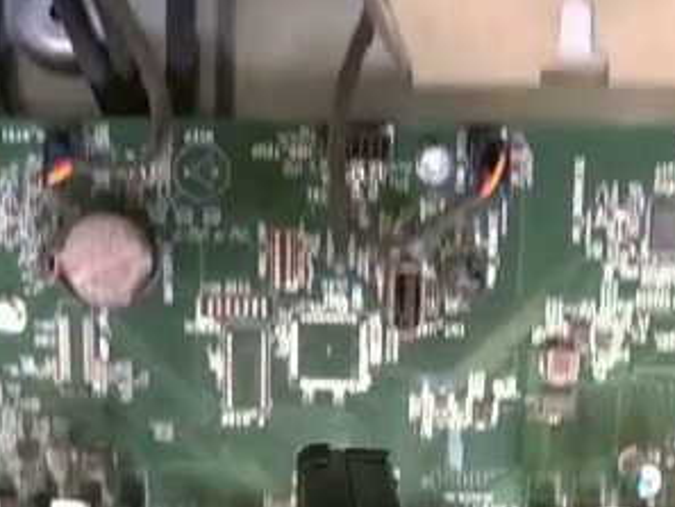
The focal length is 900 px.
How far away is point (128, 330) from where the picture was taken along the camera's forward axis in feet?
0.655

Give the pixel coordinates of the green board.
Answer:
(298, 335)

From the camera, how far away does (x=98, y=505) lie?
20.0 cm

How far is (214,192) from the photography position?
19.4 centimetres

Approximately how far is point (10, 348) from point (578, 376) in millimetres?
127

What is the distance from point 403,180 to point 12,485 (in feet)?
0.372

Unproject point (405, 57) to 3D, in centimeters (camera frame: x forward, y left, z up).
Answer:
(11.0, -0.8, 2.4)

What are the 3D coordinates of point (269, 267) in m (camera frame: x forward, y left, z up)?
(0.197, 0.015, -0.003)

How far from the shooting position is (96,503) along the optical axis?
0.666 feet

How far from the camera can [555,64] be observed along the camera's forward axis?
0.358 ft

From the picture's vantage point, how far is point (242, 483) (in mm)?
206

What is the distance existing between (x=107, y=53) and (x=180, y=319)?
0.063m

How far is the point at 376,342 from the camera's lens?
0.658 feet

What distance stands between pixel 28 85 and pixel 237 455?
98 mm

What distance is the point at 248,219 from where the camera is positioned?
196 mm

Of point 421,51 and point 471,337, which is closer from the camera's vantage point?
point 421,51

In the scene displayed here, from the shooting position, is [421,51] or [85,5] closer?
[421,51]
